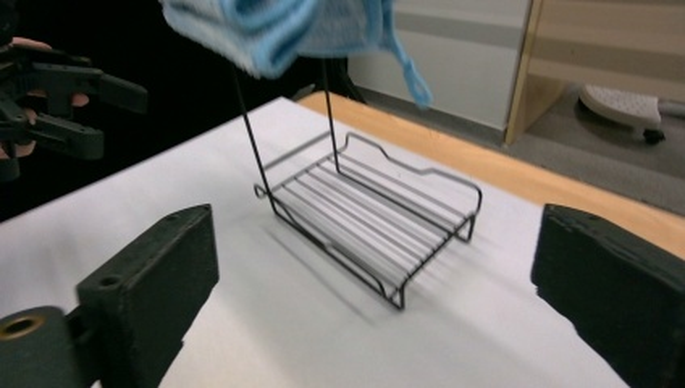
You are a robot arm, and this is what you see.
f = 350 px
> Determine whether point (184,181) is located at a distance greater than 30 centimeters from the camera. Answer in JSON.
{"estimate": true}
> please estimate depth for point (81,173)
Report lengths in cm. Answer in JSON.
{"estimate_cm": 128.9}
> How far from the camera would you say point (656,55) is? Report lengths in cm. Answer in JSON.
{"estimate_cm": 105.1}
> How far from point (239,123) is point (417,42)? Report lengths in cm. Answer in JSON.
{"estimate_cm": 122.0}
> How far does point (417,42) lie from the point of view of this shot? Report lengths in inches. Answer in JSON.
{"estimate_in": 62.1}
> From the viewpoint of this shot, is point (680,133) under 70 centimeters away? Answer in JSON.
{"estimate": false}
